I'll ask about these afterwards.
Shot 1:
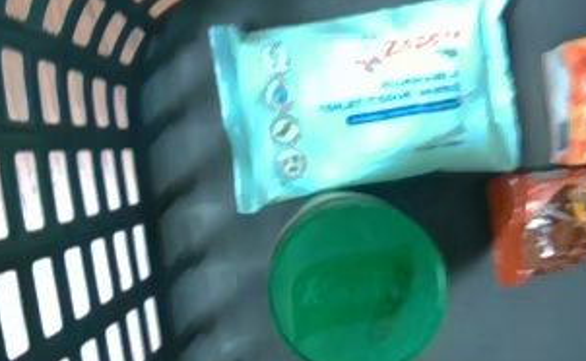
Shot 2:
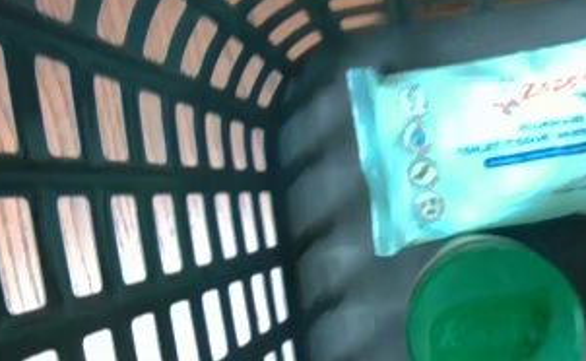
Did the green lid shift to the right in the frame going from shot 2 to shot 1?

No.

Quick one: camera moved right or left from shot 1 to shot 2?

Left.

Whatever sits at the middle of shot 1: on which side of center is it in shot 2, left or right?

Right.

